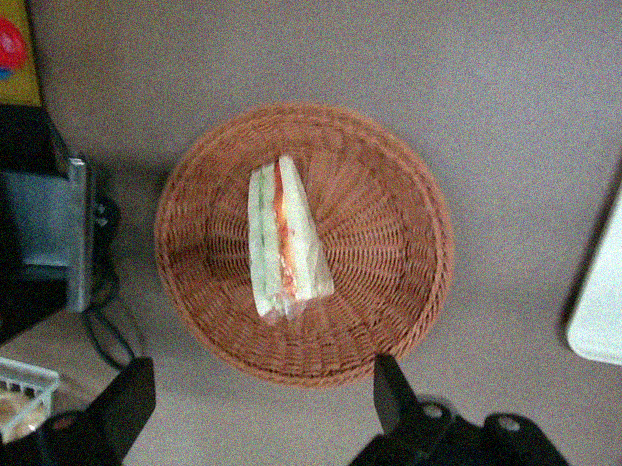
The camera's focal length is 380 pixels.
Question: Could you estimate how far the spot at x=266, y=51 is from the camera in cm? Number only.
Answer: 36.8

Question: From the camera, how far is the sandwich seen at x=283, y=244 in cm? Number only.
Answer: 31.8

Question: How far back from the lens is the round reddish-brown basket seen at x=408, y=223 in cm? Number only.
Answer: 38.2

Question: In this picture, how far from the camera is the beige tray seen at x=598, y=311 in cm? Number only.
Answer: 40.2

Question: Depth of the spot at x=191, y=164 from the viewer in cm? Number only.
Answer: 35.2

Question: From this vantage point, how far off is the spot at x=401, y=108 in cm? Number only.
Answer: 37.0

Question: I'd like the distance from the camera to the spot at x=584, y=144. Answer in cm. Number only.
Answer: 36.1

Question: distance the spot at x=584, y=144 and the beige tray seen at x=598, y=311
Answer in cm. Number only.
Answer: 18.0

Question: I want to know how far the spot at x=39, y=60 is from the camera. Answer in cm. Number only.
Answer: 39.4

